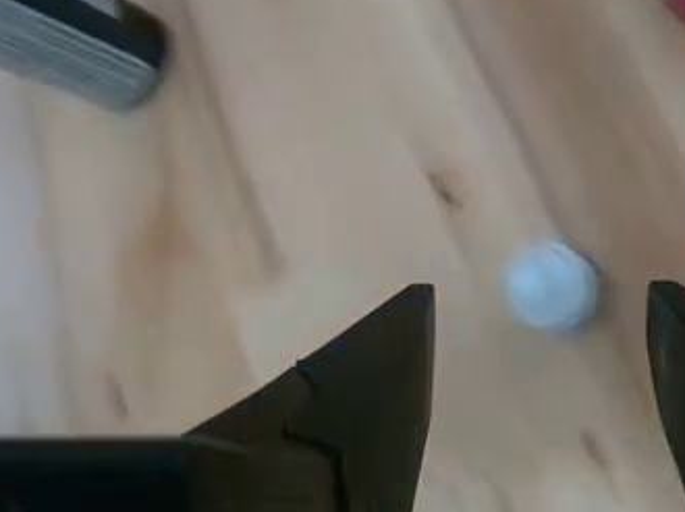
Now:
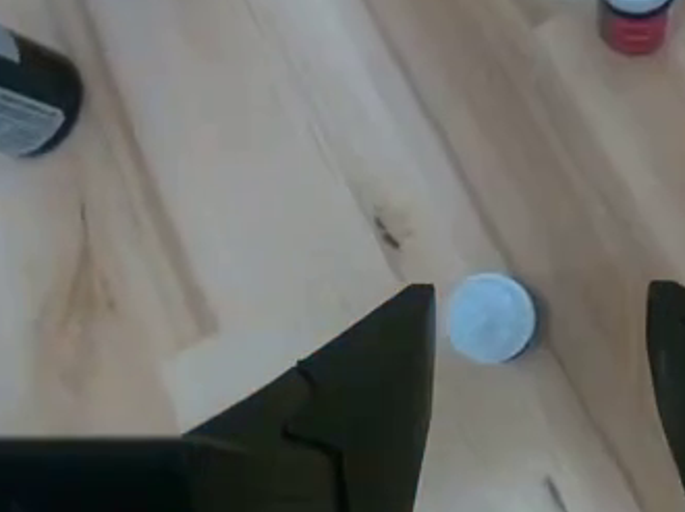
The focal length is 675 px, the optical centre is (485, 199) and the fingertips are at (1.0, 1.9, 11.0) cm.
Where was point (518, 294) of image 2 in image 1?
[574, 261]
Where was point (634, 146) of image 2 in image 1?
out of view
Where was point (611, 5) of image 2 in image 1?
out of view
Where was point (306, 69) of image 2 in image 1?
[375, 33]
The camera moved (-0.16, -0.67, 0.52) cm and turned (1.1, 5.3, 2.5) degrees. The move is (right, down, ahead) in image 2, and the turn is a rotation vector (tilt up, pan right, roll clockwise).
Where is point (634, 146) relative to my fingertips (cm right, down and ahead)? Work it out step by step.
Same point in image 1: out of view, so can't triangulate
Estimated depth ≈ 16.3 cm
Right of the camera = (x − centre x) × depth / focal length = (634 − 485) × 16.3 / 675 = 3.6 cm
Down from the camera = (y − centre y) × depth / focal length = (146 − 199) × 16.3 / 675 = -1.3 cm
Offset = (right, down, depth) − fingertips = (3.6, -1.3, 16.3) − (1.0, 1.9, 11.0) = (2.6, -3.2, 5.3) cm
Is that point where the fingertips would close? no
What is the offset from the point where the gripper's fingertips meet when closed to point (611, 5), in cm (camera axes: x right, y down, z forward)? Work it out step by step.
Same point in image 1: out of view, so can't triangulate
Estimated depth ≈ 14.5 cm
Right of the camera = (x − centre x) × depth / focal length = (611 − 485) × 14.5 / 675 = 2.7 cm
Down from the camera = (y − centre y) × depth / focal length = (5 − 199) × 14.5 / 675 = -4.2 cm
Offset = (right, down, depth) − fingertips = (2.7, -4.2, 14.5) − (1.0, 1.9, 11.0) = (1.7, -6.1, 3.5) cm
Is that point where the fingertips would close? no
